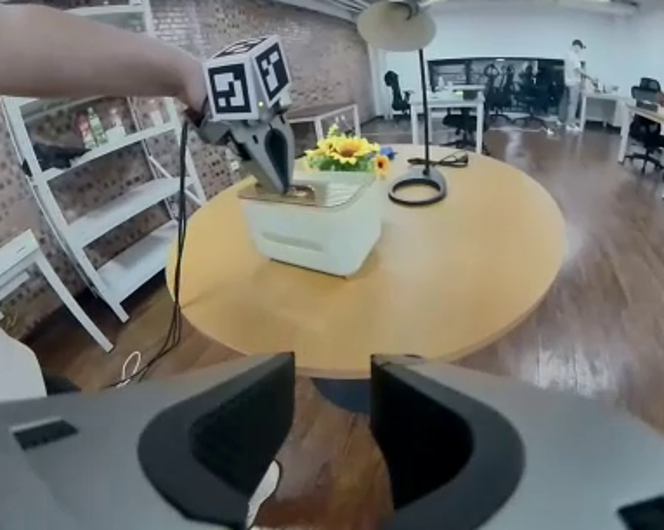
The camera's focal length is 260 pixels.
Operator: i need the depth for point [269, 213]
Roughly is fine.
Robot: 37 centimeters
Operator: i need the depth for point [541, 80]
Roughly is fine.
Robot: 327 centimeters
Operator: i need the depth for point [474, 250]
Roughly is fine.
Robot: 40 centimeters
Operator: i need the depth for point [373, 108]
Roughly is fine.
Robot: 526 centimeters
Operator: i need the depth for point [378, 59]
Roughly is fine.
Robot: 458 centimeters
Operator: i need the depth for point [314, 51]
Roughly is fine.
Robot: 329 centimeters
